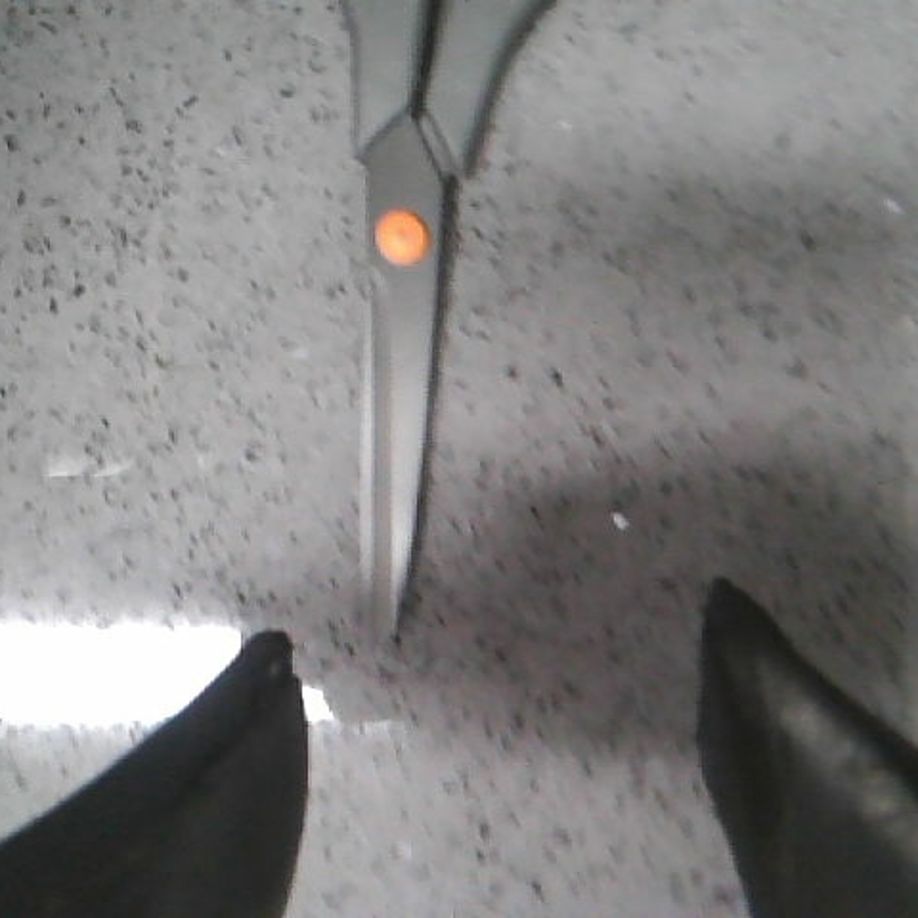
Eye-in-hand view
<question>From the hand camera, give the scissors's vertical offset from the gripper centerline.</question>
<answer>7.5 cm up</answer>
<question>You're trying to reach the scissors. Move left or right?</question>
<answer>left</answer>
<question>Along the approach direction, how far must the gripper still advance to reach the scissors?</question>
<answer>10.6 cm</answer>
